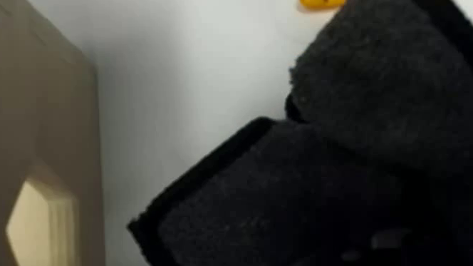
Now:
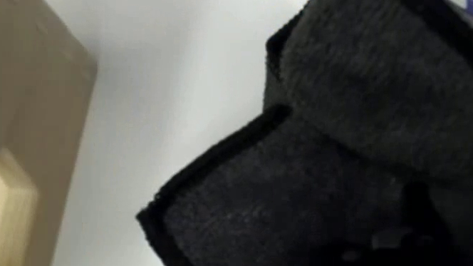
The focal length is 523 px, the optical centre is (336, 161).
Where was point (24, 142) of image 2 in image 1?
[52, 152]
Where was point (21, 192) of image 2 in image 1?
[60, 202]
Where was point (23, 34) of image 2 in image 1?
[23, 44]
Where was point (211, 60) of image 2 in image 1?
[204, 34]
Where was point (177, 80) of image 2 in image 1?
[176, 61]
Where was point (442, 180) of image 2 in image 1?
on the gripper
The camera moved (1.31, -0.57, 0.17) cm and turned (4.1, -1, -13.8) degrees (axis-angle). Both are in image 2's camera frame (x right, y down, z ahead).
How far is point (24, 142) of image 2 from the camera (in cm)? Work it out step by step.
In image 1: (52, 152)
Lens distortion: small
With the camera's turn undone = (52, 152) rotated by (-4.1, 1, 13.8) degrees = (70, 123)
Disparity in x = 70 - 24 = 46 px
Pixels from centre = 70 - 336 = -266 px
Depth = (focal length · move right - pixels from centre · move ahead) / disparity = (523 · 1.31 - (-266) · 0.17) / 46 = (685.13 - (-45.22)) / 46 = 730.35 / 46 = 15.9 cm
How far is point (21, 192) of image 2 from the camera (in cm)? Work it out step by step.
In image 1: (60, 202)
Lens distortion: small
With the camera's turn undone = (60, 202) rotated by (-4.1, 1, 13.8) degrees = (64, 173)
Disparity in x = 64 - 21 = 43 px
Pixels from centre = 64 - 336 = -272 px
Depth = (focal length · move right - pixels from centre · move ahead) / disparity = (523 · 1.31 - (-272) · 0.17) / 43 = (685.13 - (-46.24)) / 43 = 731.37 / 43 = 17.0 cm
